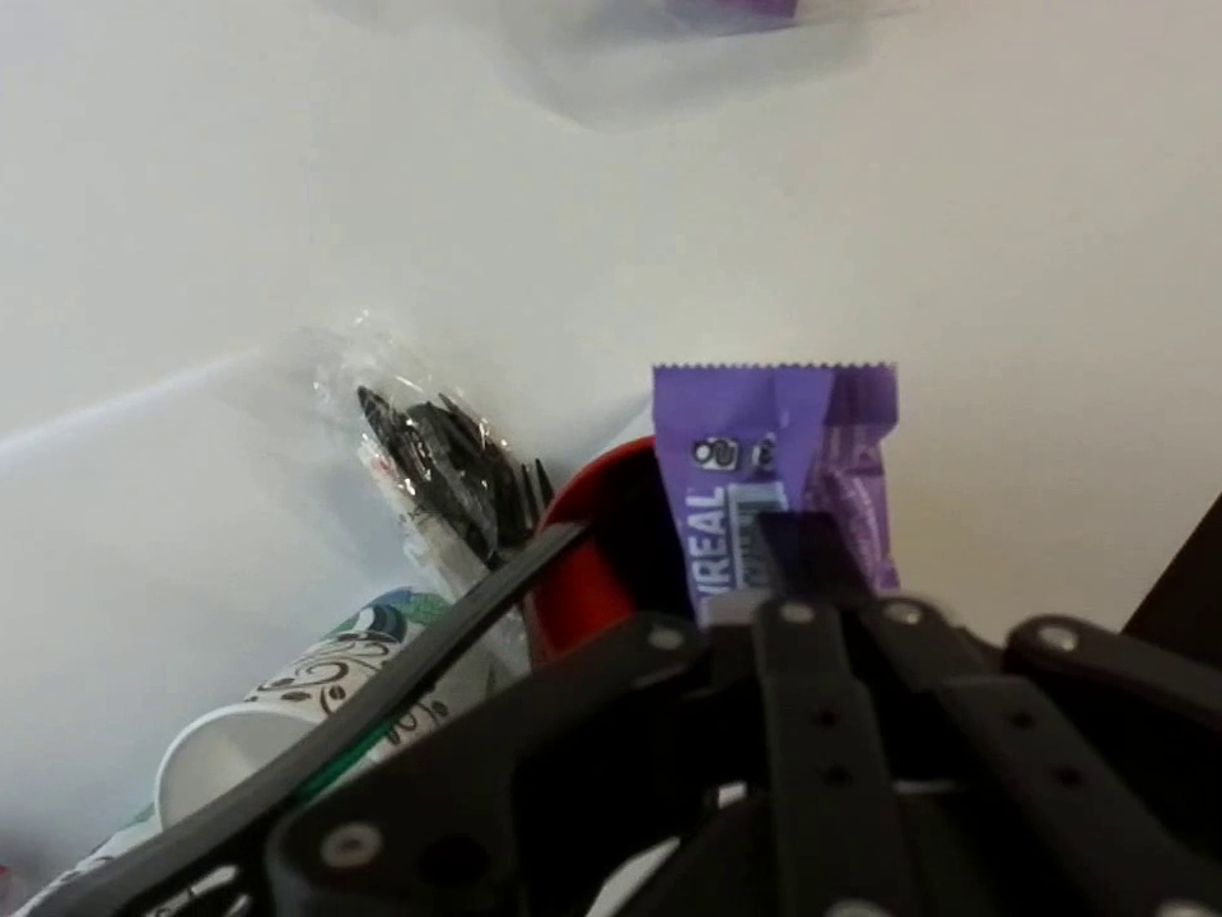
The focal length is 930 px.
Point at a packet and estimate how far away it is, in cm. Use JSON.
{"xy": [770, 431], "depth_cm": 16.8}
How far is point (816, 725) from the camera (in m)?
0.09
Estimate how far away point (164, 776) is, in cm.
27.8
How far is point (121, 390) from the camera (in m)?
0.36
